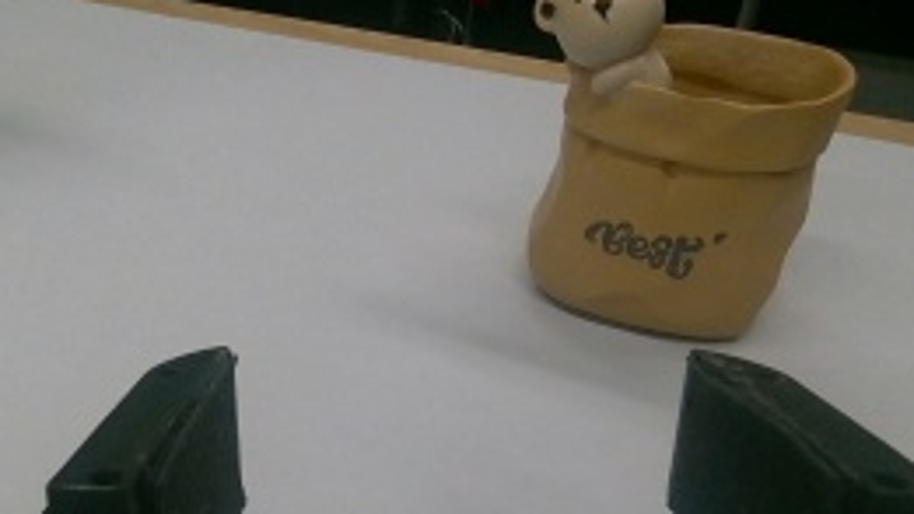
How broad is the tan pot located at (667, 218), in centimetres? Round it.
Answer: 7 centimetres
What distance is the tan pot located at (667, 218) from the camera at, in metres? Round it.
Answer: 0.22 metres
